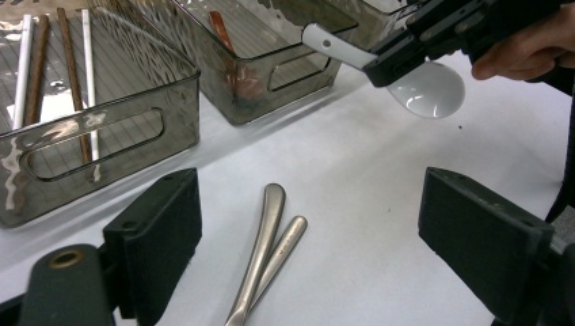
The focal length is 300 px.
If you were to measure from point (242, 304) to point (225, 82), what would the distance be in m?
0.18

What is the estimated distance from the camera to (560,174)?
1.131ft

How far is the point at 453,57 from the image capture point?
46.4 cm

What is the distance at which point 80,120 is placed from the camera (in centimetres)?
16.9

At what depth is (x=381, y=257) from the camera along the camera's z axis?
0.24 m

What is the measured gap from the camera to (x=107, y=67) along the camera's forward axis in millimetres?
301

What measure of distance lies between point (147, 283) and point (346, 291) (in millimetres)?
181

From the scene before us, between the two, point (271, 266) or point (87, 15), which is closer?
point (271, 266)

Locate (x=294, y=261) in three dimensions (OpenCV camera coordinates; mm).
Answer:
(6, 74, 221)

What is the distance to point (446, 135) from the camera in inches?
13.62

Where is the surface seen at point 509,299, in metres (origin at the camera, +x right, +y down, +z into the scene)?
(0.051, 0.031, 0.067)

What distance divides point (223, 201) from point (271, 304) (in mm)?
87

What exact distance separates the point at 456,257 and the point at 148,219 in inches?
3.22

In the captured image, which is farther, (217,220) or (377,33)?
(377,33)

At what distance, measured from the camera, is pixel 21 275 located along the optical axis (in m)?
0.18

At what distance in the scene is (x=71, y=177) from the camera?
7.65 inches

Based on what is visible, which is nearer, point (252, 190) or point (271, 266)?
point (271, 266)

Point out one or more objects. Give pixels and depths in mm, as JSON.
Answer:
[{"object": "spoon", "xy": [426, 88], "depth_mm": 235}]
